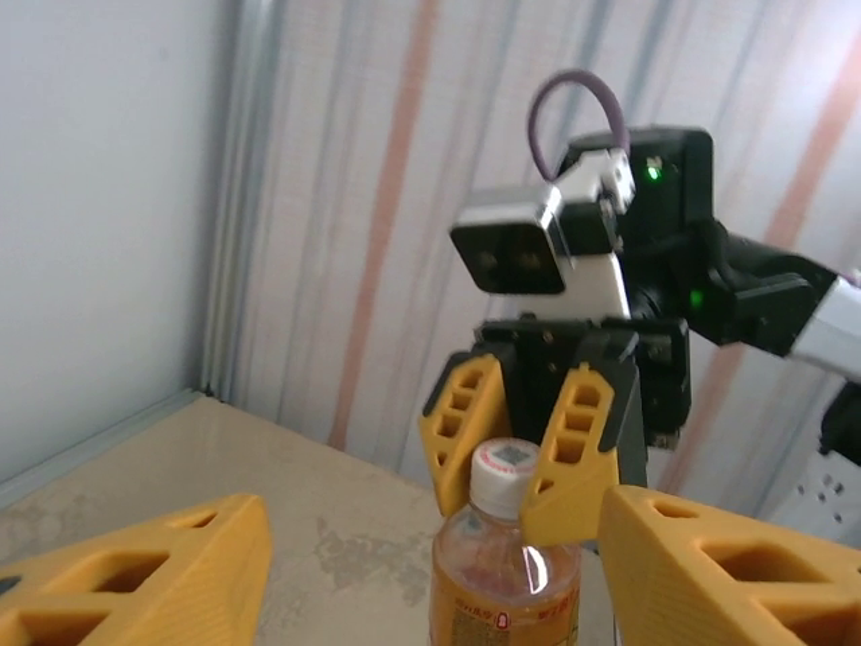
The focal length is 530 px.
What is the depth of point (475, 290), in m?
0.791
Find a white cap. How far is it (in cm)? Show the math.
Location: (503, 463)
Endpoints: (485, 512), (512, 438)
Span in pixels = √((512 − 485)² + (512 − 438)²) = 79 px
Real span ≈ 3.1 cm
Depth = focal length × real span / span in pixels = 530 × 3.1 / 79 = 20.8 cm
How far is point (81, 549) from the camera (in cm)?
7.1
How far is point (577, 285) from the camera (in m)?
0.228
